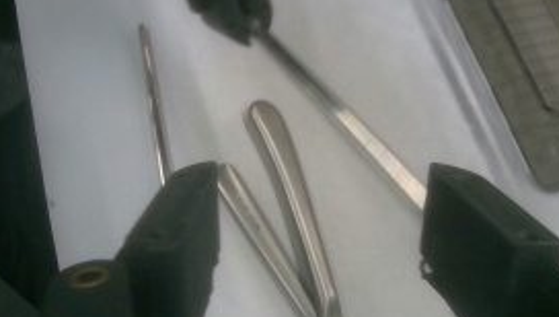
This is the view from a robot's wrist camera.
the depth at pixel (40, 56)?
A) 0.435 m B) 0.234 m
B

Where along the depth axis is pixel (366, 206), counting from the camera?
A) 0.356 m B) 0.549 m C) 0.232 m
C

Find the distance between pixel (40, 56) and pixel (214, 44).
A) 0.092 m B) 0.049 m
A

How far away from the viewer does pixel (486, 198) sit?
A) 0.083 m B) 0.140 m C) 0.238 m D) 0.049 m
A

